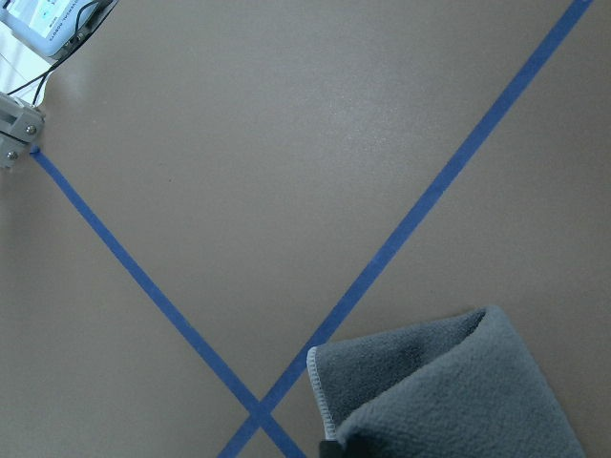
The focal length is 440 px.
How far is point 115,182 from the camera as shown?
1.307 ft

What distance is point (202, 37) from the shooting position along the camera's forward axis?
1.320 feet

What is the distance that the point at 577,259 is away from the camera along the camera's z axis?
24.0 cm

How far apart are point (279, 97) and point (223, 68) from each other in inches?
2.71

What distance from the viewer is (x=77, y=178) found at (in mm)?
420

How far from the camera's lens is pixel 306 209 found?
314 millimetres

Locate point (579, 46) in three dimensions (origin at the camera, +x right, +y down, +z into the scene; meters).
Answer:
(0.168, -0.111, 0.268)

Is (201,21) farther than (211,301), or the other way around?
(201,21)

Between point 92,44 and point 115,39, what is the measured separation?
0.034 m

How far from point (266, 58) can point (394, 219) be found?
181 millimetres

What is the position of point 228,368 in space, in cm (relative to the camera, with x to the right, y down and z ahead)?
(-5.3, 9.8, 30.5)

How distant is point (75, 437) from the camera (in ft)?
1.121

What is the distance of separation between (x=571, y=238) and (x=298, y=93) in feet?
0.699

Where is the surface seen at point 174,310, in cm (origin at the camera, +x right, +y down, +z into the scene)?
(-10.0, 6.4, 33.6)

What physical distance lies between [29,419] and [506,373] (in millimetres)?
373

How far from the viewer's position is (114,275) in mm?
370

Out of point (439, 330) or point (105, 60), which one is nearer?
point (439, 330)

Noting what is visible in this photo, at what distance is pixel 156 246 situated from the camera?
36.0cm

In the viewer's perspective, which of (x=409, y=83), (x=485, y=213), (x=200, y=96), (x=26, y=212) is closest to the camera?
(x=485, y=213)

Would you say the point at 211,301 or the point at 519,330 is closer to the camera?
the point at 519,330

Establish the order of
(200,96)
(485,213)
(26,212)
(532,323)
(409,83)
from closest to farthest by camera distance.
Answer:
(532,323) → (485,213) → (409,83) → (200,96) → (26,212)

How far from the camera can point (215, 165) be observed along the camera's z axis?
35.8 centimetres

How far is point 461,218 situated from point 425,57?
0.120 metres
